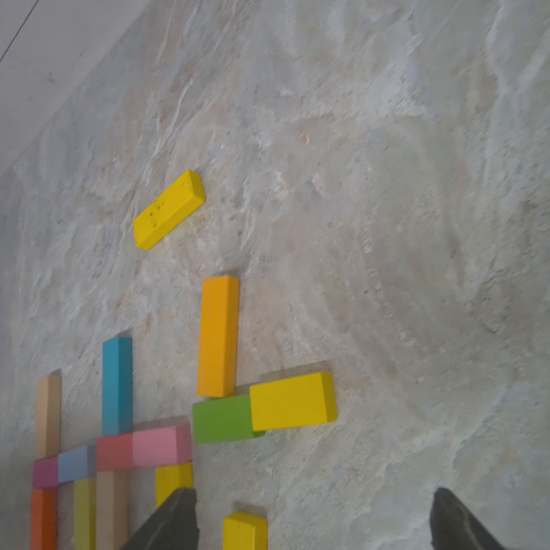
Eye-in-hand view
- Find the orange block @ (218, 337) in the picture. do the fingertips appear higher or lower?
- In the picture, the fingertips appear lower than the orange block @ (218, 337).
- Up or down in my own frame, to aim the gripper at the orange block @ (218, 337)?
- In the gripper's frame, the vertical direction toward the orange block @ (218, 337) is down.
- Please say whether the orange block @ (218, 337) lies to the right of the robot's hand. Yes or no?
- no
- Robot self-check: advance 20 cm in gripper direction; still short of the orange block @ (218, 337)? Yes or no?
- no
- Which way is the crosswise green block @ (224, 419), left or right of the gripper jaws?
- From the hand's current position, the crosswise green block @ (224, 419) is to the left.
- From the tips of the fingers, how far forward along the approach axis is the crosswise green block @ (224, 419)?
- The remaining forward travel before the fingers are even with the crosswise green block @ (224, 419) is 12.7 cm.
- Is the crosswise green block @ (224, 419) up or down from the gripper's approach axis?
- To aim directly at the crosswise green block @ (224, 419), the end effector must shift, in its own frame, down.
